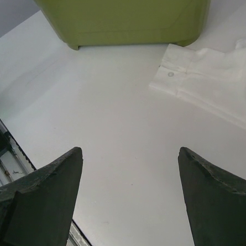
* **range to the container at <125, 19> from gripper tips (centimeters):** 31.6
